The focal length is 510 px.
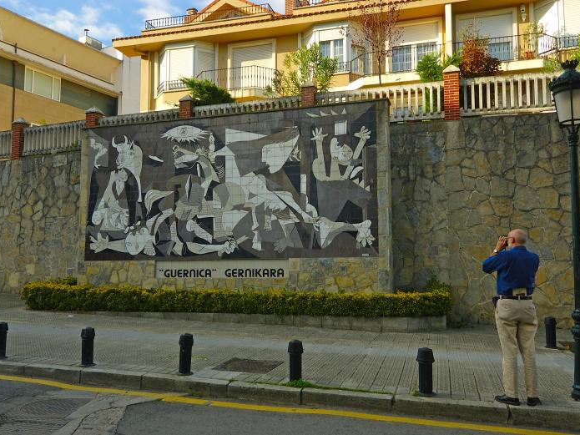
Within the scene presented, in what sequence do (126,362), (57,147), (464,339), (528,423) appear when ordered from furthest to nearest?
(57,147), (464,339), (126,362), (528,423)

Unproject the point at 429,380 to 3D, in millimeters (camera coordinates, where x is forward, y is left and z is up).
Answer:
(5906, -1628, -1900)

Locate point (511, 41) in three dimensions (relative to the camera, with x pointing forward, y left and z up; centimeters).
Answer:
(2070, -911, 723)

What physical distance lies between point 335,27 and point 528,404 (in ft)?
65.2

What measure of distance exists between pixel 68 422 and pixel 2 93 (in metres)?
26.1

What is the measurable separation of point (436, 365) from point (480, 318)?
5.26m

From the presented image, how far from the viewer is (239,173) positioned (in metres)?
13.1

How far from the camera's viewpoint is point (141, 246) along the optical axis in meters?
13.6

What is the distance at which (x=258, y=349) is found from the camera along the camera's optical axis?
8808 mm

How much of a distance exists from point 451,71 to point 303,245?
585 centimetres

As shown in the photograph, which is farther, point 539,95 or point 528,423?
point 539,95

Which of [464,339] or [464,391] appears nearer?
[464,391]

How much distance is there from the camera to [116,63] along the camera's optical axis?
1369 inches

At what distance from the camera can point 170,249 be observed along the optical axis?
13361 millimetres

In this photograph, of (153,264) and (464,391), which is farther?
(153,264)

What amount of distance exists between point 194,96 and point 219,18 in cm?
808

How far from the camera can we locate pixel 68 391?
6523 mm

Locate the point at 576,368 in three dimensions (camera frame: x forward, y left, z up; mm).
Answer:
(5849, -3328, -1756)

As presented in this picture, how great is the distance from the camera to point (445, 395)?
5930mm

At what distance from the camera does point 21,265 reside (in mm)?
16622

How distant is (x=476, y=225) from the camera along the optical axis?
1251cm

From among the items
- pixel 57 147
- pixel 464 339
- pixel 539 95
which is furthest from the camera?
pixel 57 147

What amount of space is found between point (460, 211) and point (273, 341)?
6022 millimetres
